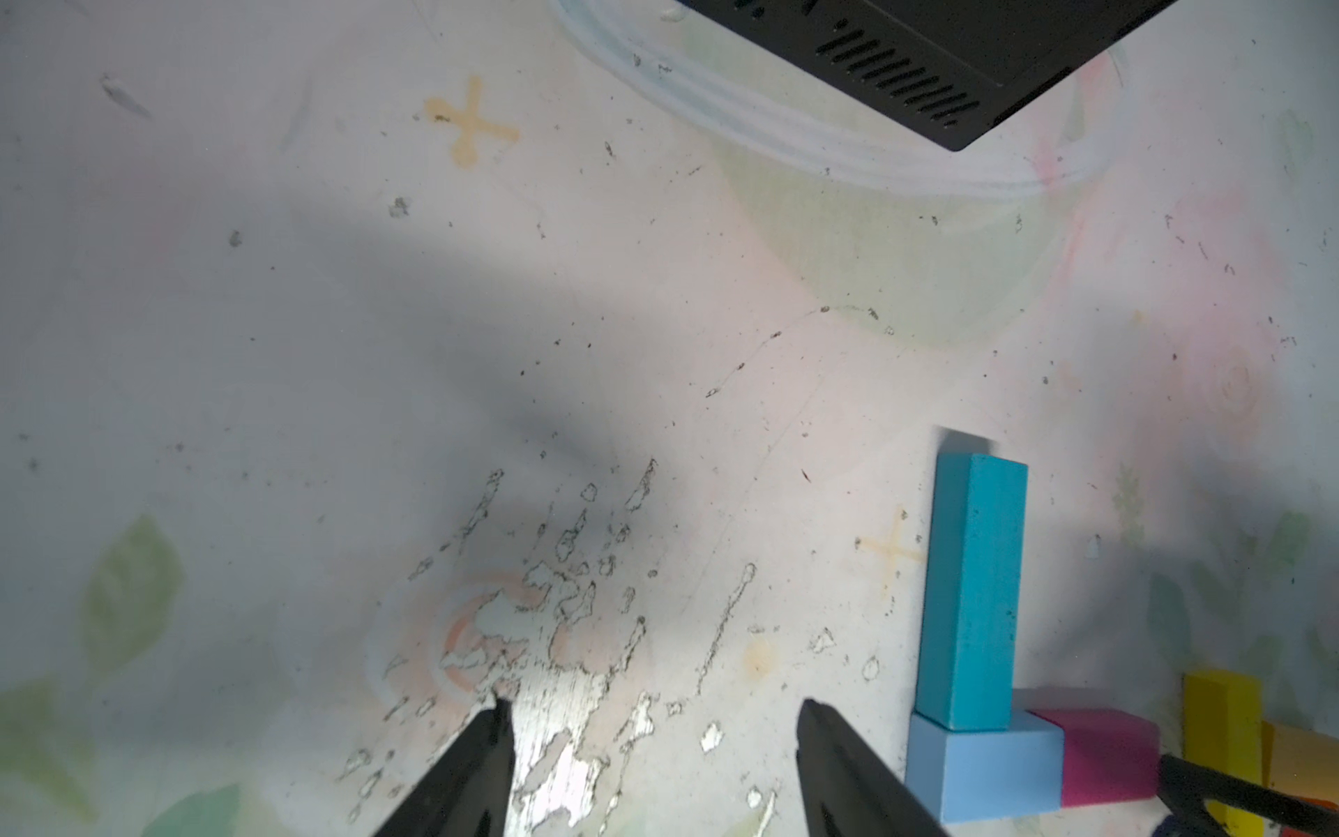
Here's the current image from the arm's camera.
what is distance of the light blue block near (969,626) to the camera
6.3 inches
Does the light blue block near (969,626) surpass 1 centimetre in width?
yes
